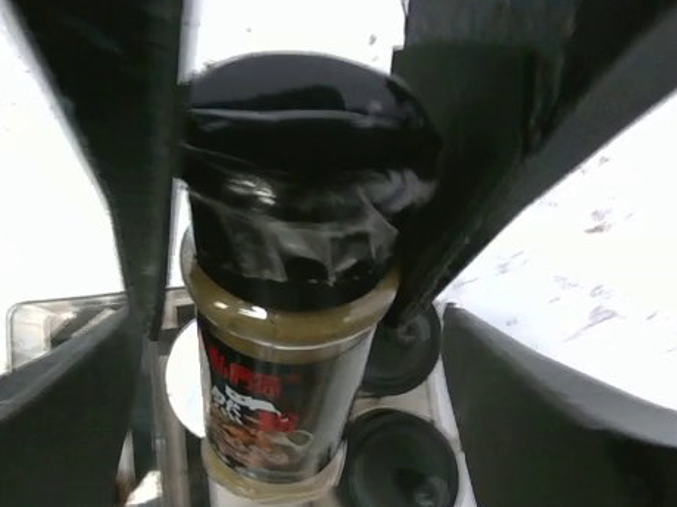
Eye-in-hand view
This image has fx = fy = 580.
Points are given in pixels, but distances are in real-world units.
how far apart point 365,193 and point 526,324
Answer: Just about 14.7 inches.
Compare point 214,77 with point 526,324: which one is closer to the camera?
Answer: Point 214,77 is nearer.
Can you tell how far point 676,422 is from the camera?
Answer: 3.2 inches, roughly.
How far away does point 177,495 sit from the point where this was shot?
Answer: That's 14.2 inches.
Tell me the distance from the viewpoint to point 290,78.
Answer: Maybe 3.5 inches.
